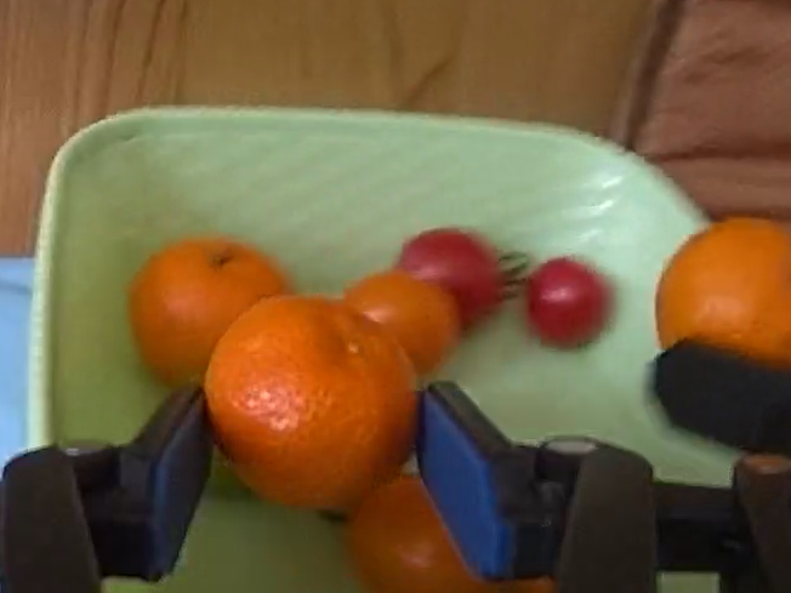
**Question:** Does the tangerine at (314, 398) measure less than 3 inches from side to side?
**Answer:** Yes

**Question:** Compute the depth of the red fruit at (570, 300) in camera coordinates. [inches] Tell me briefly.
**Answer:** Somewhere near 9.7 inches.

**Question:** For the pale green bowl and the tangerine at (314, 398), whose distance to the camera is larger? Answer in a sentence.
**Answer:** The farther one is the pale green bowl.

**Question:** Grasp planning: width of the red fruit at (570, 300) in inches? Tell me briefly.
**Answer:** Maybe 1.0 inches.

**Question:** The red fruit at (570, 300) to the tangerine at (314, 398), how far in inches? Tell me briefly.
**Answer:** About 5.1 inches, straight-line.

